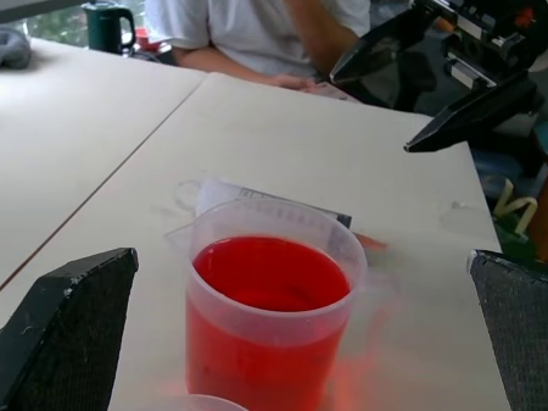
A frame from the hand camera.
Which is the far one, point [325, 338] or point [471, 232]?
point [471, 232]
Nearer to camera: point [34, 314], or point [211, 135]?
point [34, 314]
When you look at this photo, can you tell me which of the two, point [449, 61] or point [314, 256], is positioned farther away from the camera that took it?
point [449, 61]
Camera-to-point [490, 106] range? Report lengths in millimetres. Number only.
280
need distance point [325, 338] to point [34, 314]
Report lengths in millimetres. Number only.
182
